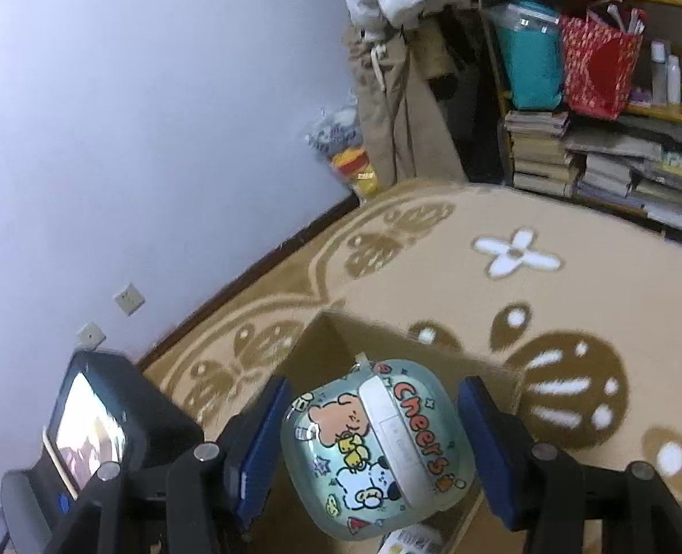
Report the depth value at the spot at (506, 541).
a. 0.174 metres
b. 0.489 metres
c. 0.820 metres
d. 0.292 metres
a. 0.174 metres
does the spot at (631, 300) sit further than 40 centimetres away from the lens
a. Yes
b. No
b. No
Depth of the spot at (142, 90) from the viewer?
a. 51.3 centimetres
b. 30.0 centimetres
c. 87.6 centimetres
c. 87.6 centimetres
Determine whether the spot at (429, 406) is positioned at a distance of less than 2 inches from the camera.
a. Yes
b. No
b. No
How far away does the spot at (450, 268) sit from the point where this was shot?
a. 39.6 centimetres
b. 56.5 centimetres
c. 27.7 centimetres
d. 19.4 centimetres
a. 39.6 centimetres
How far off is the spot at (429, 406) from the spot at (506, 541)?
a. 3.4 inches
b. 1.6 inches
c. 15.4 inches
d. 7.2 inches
d. 7.2 inches
